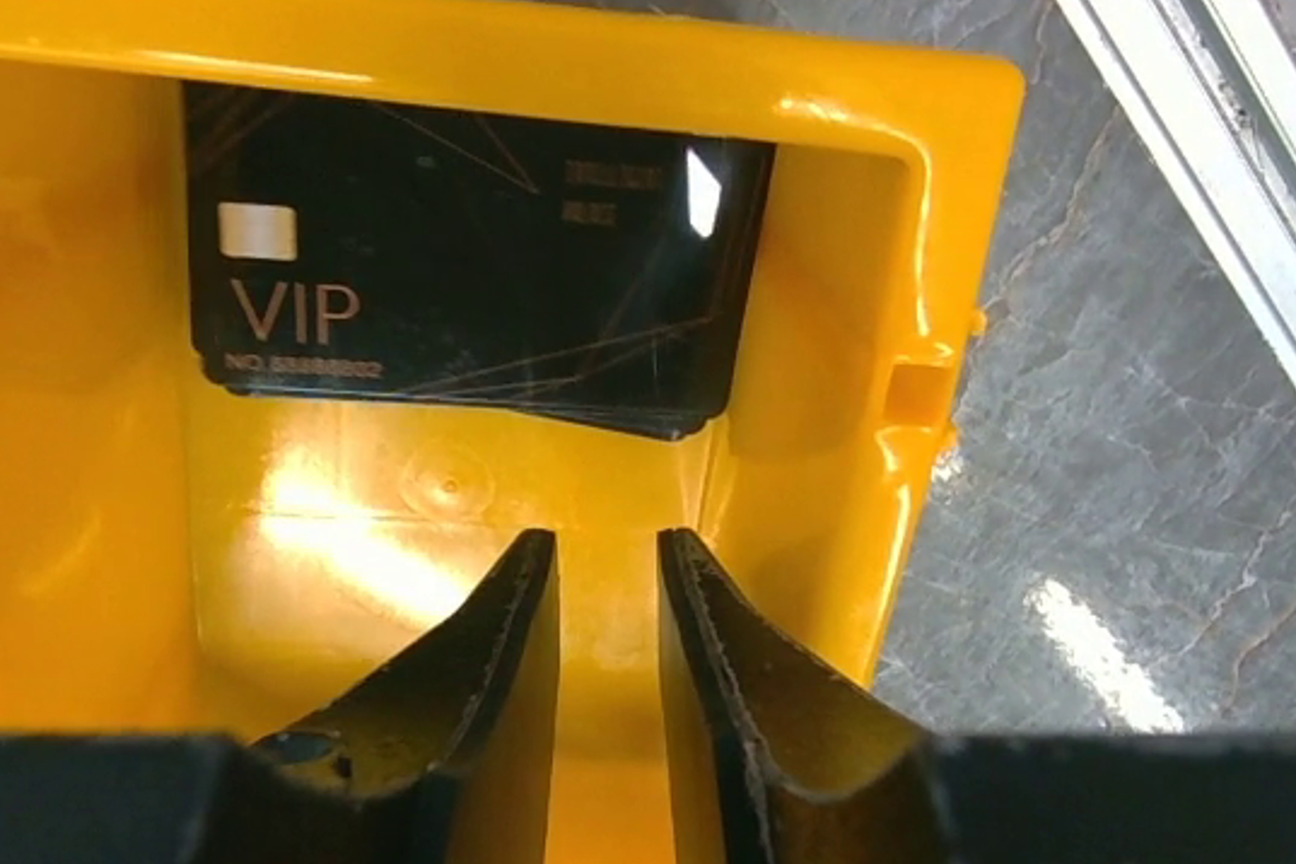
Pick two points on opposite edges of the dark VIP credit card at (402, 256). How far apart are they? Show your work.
Physical span ≈ 8.8 cm
Endpoints: (188, 233), (747, 295)
Apparent span = sqrt((747 - 188)^2 + (295 - 233)^2) = 562 px
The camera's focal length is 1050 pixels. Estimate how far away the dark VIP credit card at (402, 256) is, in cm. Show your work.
Distance = focal length * physical span / apparent span = 1050 * 8.8 / 562 = 16.4 cm
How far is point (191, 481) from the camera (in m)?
0.194
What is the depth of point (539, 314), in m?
0.169
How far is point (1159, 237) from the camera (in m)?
0.189
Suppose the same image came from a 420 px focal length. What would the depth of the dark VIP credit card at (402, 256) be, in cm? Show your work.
Distance = focal length * physical span / apparent span = 420 * 8.8 / 562 = 6.6 cm
